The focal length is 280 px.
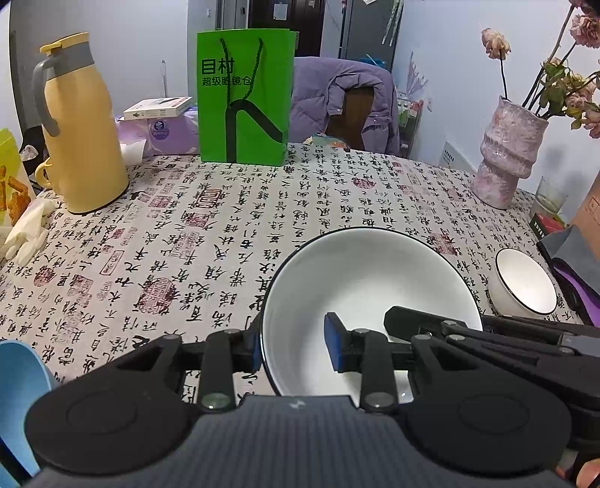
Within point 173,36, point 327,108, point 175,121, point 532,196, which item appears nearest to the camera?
point 175,121

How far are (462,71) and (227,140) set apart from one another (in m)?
1.49

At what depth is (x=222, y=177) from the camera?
0.50 meters

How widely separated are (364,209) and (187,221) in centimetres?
28.9

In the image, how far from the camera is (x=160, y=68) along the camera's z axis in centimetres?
212.1

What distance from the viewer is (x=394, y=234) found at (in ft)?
0.49

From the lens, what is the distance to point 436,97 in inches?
60.06

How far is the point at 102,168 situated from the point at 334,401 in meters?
0.51

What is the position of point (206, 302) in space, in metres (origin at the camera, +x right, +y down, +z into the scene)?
(-0.105, 0.060, 0.302)

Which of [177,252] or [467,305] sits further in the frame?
[177,252]

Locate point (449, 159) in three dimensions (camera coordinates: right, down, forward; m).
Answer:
(0.853, -0.510, 1.367)

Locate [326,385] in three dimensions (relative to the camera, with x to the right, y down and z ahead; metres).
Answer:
(0.015, 0.071, 0.134)

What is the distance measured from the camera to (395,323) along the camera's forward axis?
14.7cm

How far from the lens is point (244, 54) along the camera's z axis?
407 millimetres

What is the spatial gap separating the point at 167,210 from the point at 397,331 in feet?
1.32

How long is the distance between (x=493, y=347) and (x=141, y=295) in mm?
340

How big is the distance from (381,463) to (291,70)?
21.91 inches

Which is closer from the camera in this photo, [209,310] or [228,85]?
[209,310]

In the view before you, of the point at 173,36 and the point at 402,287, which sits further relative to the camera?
the point at 173,36

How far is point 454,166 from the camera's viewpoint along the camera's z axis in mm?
1297

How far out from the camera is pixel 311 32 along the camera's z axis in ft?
11.84

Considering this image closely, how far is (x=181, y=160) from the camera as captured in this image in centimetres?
55.7

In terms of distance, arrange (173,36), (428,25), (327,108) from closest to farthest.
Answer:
(327,108)
(428,25)
(173,36)
